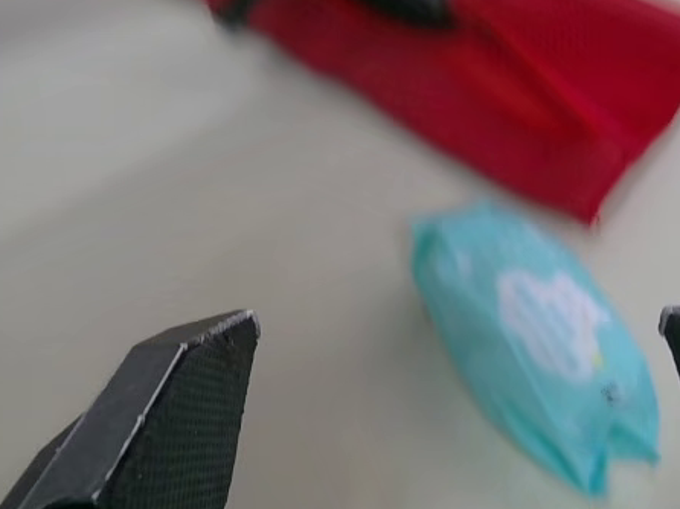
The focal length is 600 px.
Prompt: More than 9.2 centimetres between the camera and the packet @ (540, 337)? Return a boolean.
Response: True

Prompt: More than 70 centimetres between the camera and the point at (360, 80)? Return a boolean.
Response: False

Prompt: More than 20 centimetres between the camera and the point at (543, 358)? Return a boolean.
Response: False

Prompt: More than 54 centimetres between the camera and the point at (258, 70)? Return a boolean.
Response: False

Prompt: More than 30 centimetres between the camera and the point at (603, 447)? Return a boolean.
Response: False

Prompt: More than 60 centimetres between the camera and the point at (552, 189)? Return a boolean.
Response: False

